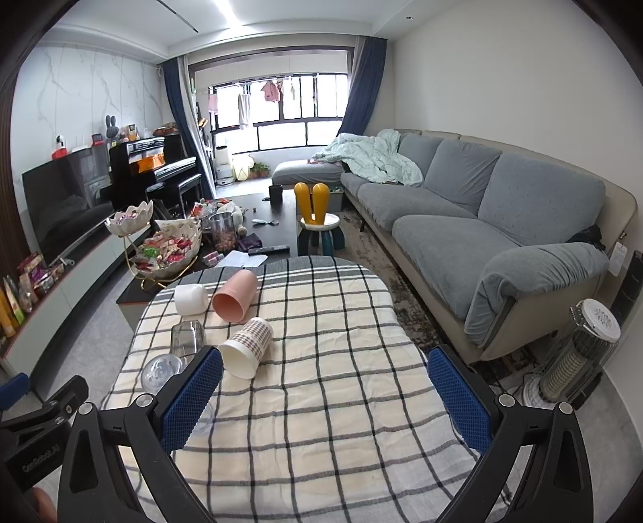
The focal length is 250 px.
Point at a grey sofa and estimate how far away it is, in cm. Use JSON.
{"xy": [482, 225], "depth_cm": 113.7}
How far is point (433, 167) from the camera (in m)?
1.76
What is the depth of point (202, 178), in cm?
293.2
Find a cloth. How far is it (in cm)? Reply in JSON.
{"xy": [322, 402], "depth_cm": 33.5}
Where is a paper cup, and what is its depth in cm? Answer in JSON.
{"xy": [247, 348], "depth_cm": 35.1}
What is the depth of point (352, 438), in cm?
28.5
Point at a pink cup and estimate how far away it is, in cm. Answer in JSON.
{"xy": [235, 296], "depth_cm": 44.9}
